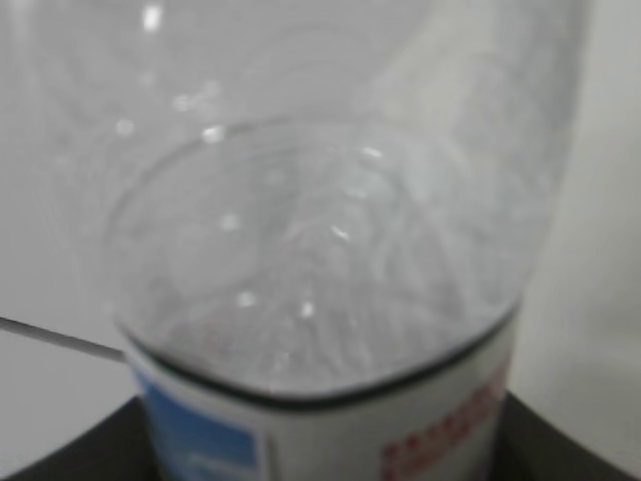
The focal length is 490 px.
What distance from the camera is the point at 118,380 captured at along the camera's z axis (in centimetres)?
32.7

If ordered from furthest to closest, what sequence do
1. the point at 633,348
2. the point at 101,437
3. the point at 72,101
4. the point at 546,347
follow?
the point at 72,101 → the point at 546,347 → the point at 633,348 → the point at 101,437

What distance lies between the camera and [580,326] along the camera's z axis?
0.195 meters

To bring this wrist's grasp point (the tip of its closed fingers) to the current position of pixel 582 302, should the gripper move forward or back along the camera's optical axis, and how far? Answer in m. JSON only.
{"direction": "forward", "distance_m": 0.077}

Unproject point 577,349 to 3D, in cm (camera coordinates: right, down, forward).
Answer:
(10.0, 4.9, 19.3)

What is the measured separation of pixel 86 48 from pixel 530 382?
285 mm

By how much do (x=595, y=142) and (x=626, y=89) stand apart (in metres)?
0.025

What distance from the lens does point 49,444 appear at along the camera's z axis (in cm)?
32.1

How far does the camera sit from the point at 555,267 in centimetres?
21.9

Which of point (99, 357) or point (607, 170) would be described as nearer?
point (607, 170)

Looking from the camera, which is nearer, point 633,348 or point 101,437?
point 101,437

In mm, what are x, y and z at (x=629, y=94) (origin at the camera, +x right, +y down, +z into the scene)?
(134, -56, 215)

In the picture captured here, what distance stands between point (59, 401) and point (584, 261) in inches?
12.41

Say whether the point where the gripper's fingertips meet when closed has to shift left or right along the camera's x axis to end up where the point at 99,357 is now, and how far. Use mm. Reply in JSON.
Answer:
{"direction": "left", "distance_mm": 146}

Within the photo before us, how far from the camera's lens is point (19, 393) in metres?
0.314

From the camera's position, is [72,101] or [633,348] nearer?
[633,348]

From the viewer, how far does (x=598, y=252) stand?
0.200 m

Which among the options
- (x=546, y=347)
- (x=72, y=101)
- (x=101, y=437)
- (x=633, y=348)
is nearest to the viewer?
(x=101, y=437)

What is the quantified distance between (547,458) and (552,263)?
16.6 centimetres

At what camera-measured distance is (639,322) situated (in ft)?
0.564

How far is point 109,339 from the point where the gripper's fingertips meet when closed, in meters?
0.247

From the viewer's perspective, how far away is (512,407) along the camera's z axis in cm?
8.6

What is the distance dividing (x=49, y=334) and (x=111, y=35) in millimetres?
188

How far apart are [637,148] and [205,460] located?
0.202m

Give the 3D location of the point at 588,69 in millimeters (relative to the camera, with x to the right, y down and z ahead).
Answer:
(132, -76, 246)

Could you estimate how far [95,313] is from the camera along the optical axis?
1.036 feet

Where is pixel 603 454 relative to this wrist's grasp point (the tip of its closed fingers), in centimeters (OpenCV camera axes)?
(9.4, 4.6, 4.8)
